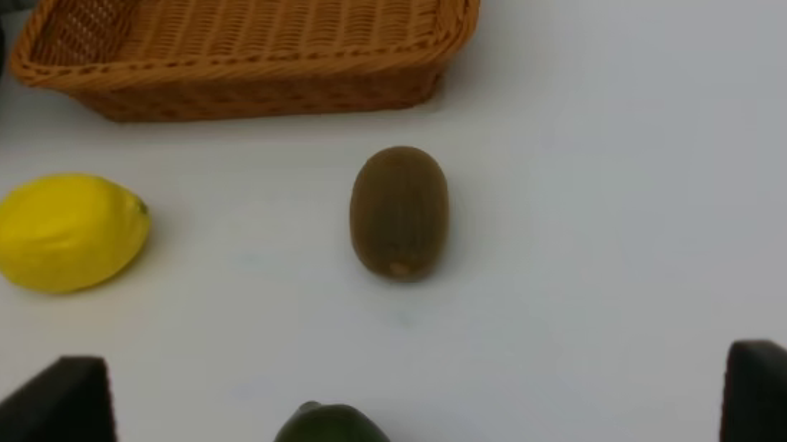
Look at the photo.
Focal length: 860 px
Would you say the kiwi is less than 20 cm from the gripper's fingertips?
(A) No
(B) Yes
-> (A) No
